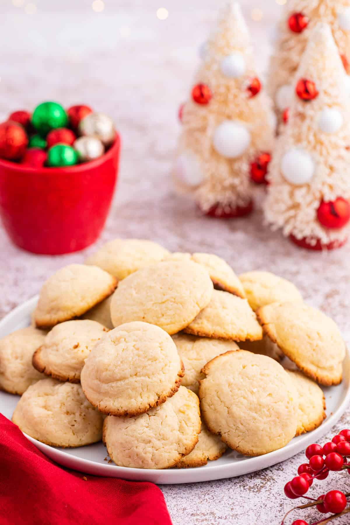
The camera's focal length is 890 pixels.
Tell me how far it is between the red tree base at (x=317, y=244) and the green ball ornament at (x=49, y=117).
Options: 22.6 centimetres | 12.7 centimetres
22.6 centimetres
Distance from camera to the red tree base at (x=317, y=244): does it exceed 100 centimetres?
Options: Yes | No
No
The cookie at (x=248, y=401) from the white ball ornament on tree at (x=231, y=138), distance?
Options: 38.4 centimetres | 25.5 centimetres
25.5 centimetres
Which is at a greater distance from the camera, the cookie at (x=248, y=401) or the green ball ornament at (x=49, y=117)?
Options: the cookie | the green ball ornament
the green ball ornament
